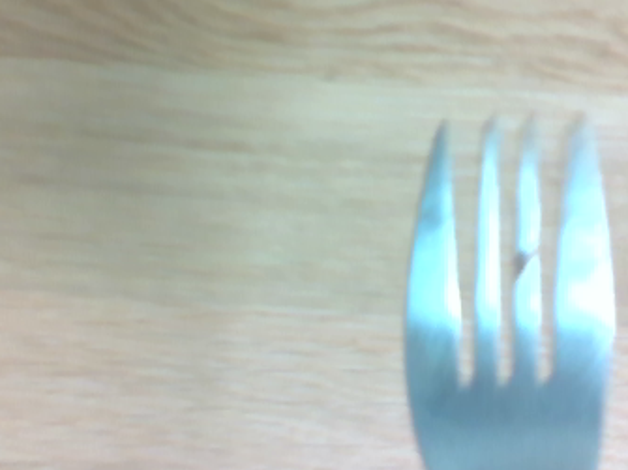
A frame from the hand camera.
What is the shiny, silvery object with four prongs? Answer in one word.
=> Fork
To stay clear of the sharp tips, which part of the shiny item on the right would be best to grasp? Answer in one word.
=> Handle
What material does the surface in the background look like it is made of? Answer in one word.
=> Wood
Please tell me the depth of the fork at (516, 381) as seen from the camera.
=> around 0.253 m
